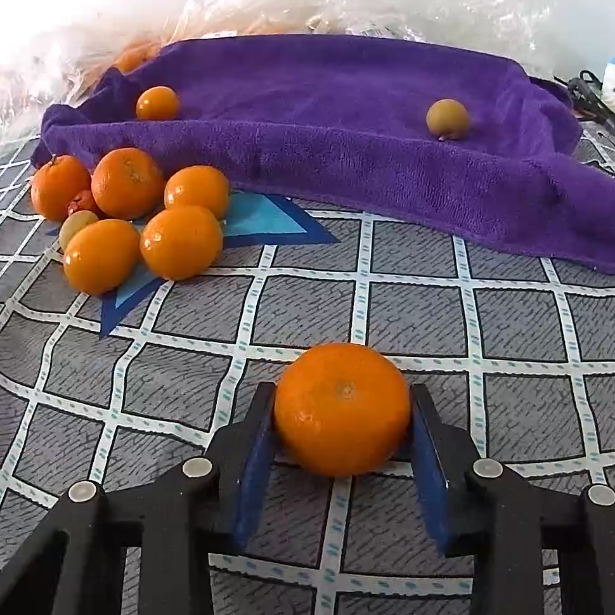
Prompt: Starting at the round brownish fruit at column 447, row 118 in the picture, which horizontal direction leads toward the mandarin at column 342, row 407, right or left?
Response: Left.

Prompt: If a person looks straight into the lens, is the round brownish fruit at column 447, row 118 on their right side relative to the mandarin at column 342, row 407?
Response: No.

